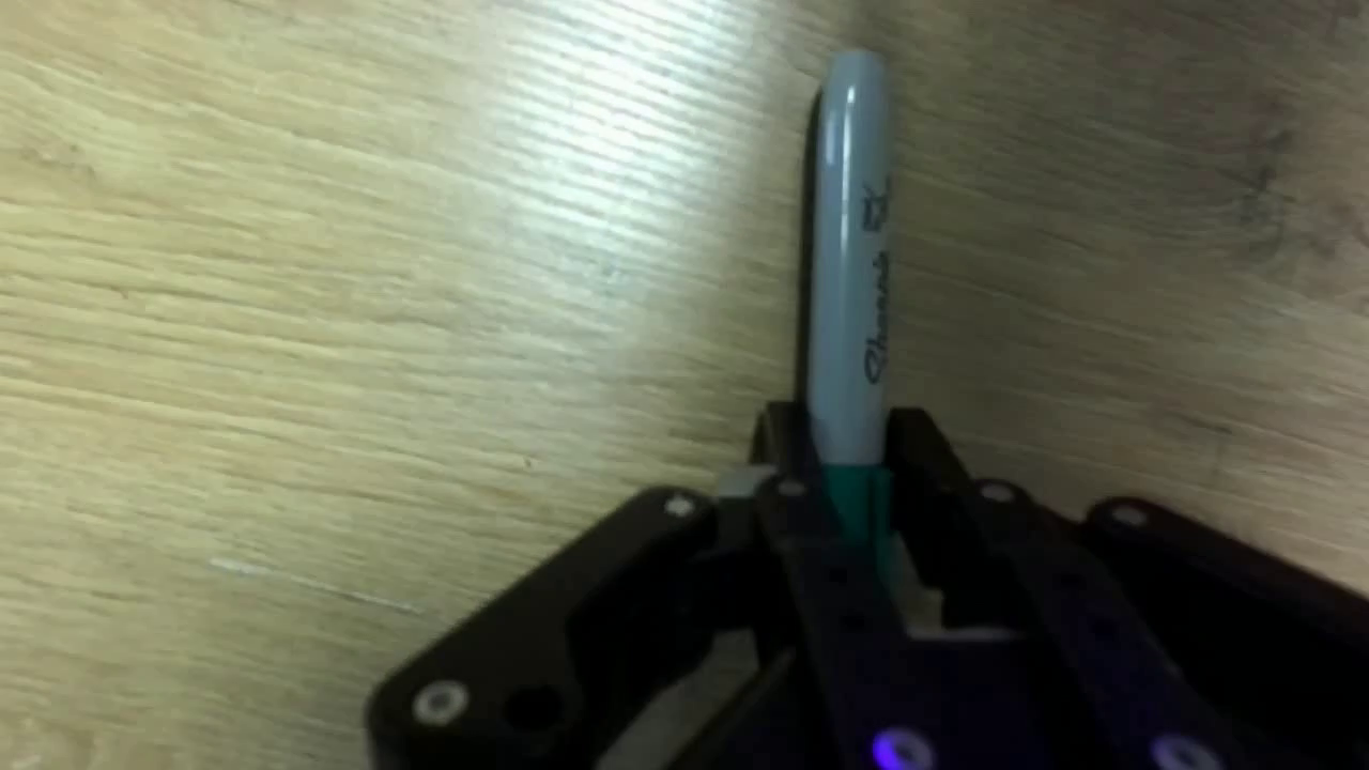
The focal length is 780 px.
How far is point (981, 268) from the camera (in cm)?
19.4
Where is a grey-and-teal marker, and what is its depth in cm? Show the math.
Location: (848, 303)
Edges: (810, 307), (887, 307)
Span in pixels = 887 − 810 = 77 px
Real span ≈ 1.6 cm
Depth = focal length × real span ÷ span in pixels = 780 × 1.6 ÷ 77 = 16.2 cm
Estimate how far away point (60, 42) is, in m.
0.166
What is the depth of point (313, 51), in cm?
17.3
